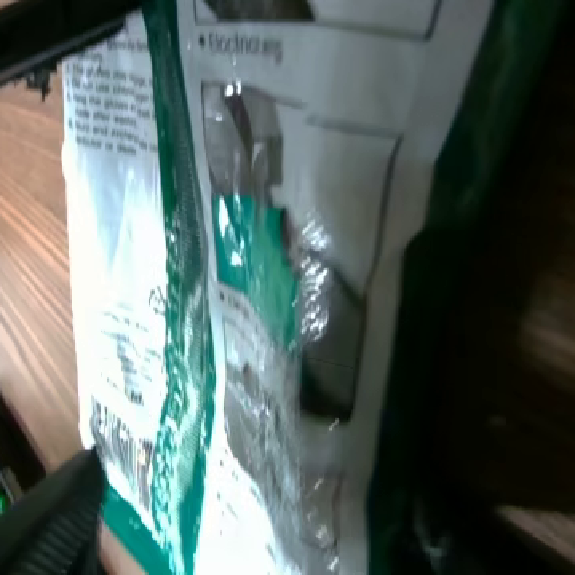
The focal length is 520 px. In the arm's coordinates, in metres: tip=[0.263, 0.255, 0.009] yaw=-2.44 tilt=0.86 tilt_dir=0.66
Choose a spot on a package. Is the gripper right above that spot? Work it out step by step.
Package: at (267, 240)
Going straight down, the gripper lands at: (328, 425)
Offset right in the picture ≈ -0.002 m
Offset up in the picture ≈ 0.042 m
Picture right, in the arm's axes = (cos(yaw), sin(yaw)) = (cos(-2.44), sin(-2.44)) = (-0.764, -0.645)
Picture up, in the arm's axes = (-sin(yaw), cos(yaw)) = (0.645, -0.764)
Move = offset right * picture right + offset up * picture up = -0.002 * (-0.764, -0.645) + 0.042 * (0.645, -0.764) = (0.029, -0.031) m
New position = tip + move = (0.263, 0.255) + (0.029, -0.031) = (0.292, 0.224) m
Distance to move = sqrt(0.029^2 + (-0.031)^2) = 0.042 m
Lined up (within 0.02 m)? 0.042 >= 0.02, so no
